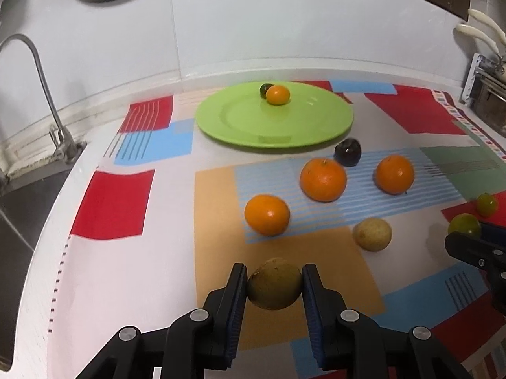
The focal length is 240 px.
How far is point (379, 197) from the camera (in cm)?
22.0
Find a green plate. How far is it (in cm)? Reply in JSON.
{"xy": [236, 117], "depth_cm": 31.8}
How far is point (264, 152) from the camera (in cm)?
26.7
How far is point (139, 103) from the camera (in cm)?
35.5
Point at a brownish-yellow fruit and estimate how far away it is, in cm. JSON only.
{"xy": [275, 285], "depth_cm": 10.5}
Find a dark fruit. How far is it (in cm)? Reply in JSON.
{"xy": [347, 152], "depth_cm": 23.7}
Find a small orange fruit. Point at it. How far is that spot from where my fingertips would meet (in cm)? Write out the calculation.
Where the fingertips would meet: pixel (273, 271), depth: about 13.1 cm
Small orange fruit: pixel (323, 177), depth: about 19.7 cm
Ahead = object depth - fingertip depth = 19.7 - 13.1 = 6.6 cm
Right of the fingertips: about 4.2 cm
Down from the fingertips: about -6.1 cm
Distance = sqrt(ahead^2 + right^2 + down^2) = sqrt(6.6^2 + 4.2^2 + (-6.1)^2) = 9.9 cm
